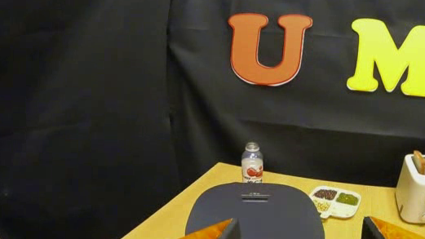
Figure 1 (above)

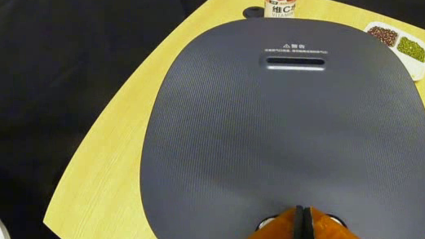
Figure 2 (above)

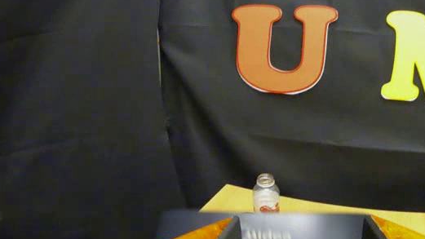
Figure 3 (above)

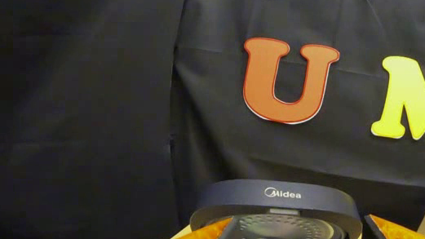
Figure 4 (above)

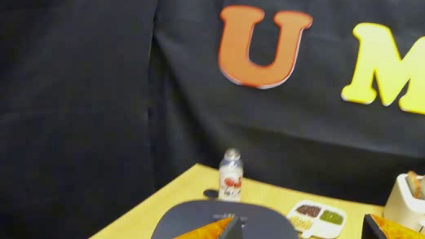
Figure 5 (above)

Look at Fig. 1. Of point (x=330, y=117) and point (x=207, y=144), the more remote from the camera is point (x=207, y=144).
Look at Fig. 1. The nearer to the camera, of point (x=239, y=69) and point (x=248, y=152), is point (x=248, y=152).
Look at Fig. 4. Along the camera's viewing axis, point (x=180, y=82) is 980 mm out.
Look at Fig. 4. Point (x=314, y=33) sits 761 mm from the camera.
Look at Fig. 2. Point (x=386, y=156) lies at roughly 133 mm from the camera.
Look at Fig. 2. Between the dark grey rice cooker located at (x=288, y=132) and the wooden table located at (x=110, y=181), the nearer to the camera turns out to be the dark grey rice cooker.
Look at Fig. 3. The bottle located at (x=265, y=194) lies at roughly 527 mm from the camera.
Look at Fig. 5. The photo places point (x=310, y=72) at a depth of 785 mm.
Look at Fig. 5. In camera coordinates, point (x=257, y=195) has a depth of 748 mm.
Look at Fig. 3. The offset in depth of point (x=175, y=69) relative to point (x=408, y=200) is 285 mm.
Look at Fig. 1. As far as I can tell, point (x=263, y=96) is 942 mm from the camera.
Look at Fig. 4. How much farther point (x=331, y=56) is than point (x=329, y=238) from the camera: 443 mm.
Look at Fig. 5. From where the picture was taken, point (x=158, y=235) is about 336 mm away.
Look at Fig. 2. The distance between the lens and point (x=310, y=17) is 492 mm.
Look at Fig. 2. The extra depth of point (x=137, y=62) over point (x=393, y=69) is 724 mm.
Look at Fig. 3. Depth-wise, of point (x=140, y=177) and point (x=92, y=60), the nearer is point (x=92, y=60).
